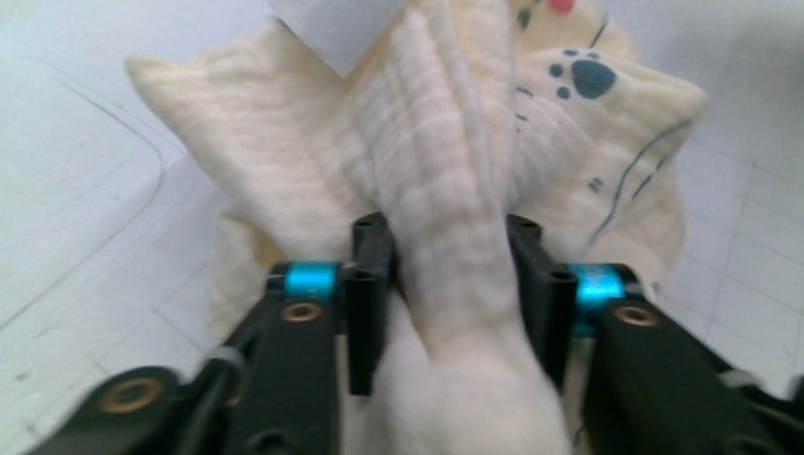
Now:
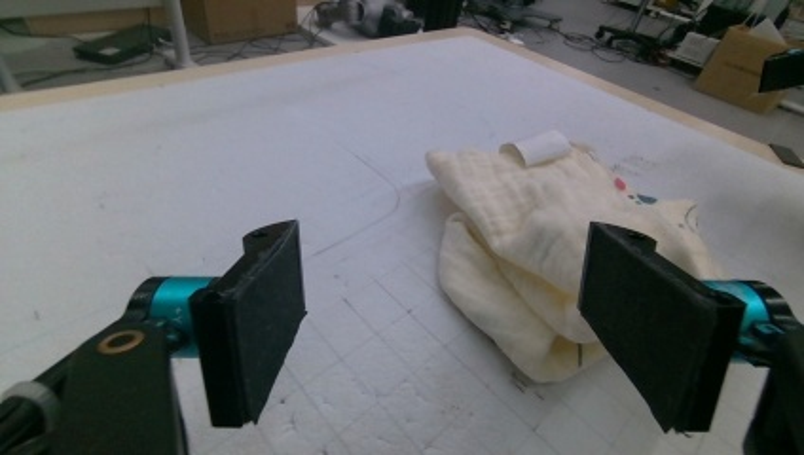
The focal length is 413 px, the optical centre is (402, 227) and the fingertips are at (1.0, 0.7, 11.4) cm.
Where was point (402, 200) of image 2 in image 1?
[169, 174]
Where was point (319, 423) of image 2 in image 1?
out of view
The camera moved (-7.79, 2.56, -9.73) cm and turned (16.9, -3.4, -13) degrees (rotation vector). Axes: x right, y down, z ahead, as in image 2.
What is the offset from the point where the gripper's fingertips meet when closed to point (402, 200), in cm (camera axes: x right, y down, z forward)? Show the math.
Same point in image 1: (169, 174)
Lens distortion: small
Without the rotation = (169, 174) rotated by (-16.9, 3.4, 13) degrees = (206, 249)
Parallax in x = 206 − 402 = -196 px
Pixels from centre = 206 − 402 = -196 px
Depth = (focal length × move right − pixels from centre × move ahead) / parallax = (413 × (-7.79) − (-196) × (-9.73)) / (-196) = (-3217.27 − 1907.08) / (-196) = -5124.35 / (-196) = 26.1 cm
Right of the camera = (x − centre x) × depth / focal length = (402 − 402) × 26.1 / 413 = 0.0 cm
Down from the camera = (y − centre y) × depth / focal length = (200 − 227) × 26.1 / 413 = -1.7 cm
From the fingertips = (right, down, depth) − fingertips = (0.0, -1.7, 26.1) − (1.0, 0.7, 11.4) = (-1.0, -2.4, 14.7) cm
Between the fingers? no
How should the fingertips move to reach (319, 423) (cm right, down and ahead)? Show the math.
Same point in image 1: out of view, so can't triangulate
Depth ≈ 15.1 cm
Right of the camera = (x − centre x) × depth / focal length = (319 − 402) × 15.1 / 413 = -3.0 cm
Down from the camera = (y − centre y) × depth / focal length = (423 − 227) × 15.1 / 413 = 7.2 cm
From the fingertips = (right, down, depth) − fingertips = (-3.0, 7.2, 15.1) − (1.0, 0.7, 11.4) = (-4.0, 6.5, 3.7) cm
Between the fingers? no
